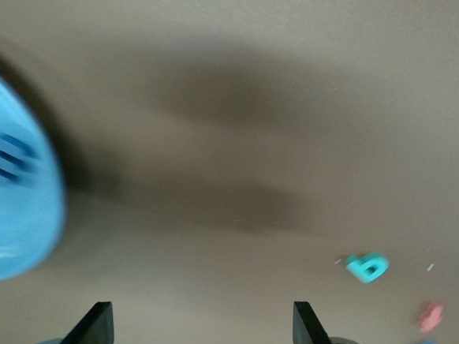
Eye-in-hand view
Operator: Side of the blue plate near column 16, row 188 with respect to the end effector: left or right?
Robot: left
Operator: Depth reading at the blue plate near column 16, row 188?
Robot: about 22.3cm
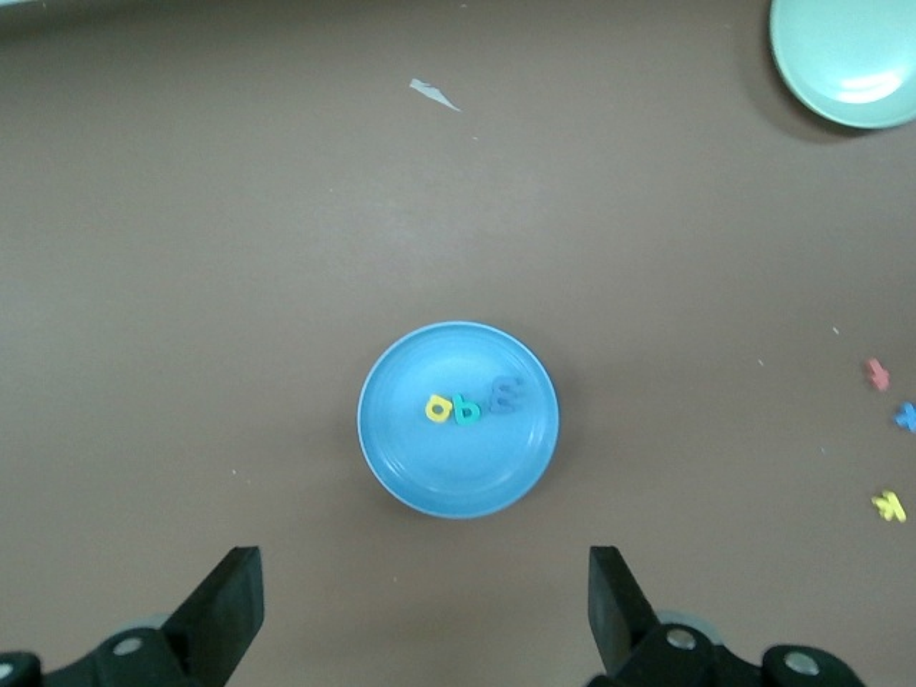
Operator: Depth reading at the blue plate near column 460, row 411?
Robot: about 55.9cm
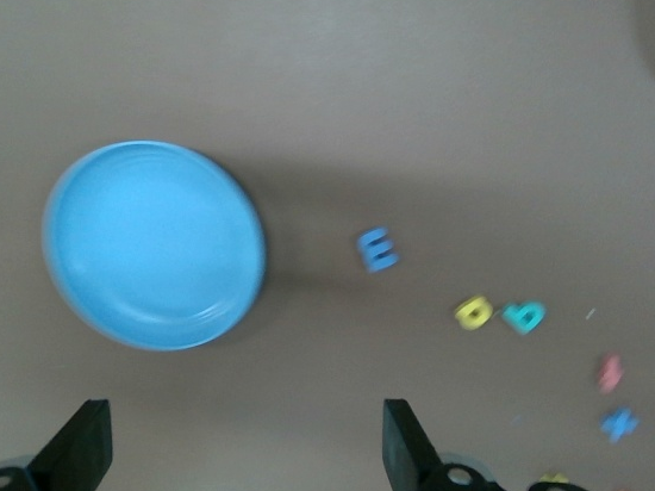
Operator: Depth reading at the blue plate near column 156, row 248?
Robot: about 43.2cm
